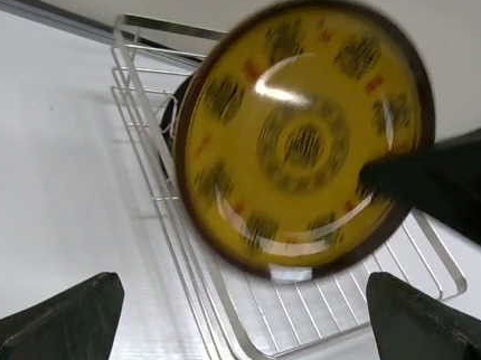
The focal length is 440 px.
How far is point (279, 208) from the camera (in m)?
0.27
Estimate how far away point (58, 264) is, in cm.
39.9
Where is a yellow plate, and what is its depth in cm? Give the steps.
Position in the image: (314, 90)
Edge pixels: (253, 273), (351, 2)
Apparent span = sqrt((351 - 253)^2 + (273 - 2)^2) = 288 px
Real span ≈ 16.0 cm
Distance from the camera = focal length * real span / apparent span = 440 * 16.0 / 288 = 24.4 cm
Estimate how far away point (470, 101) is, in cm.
87.3
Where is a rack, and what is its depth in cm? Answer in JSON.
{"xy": [254, 322], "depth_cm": 46.8}
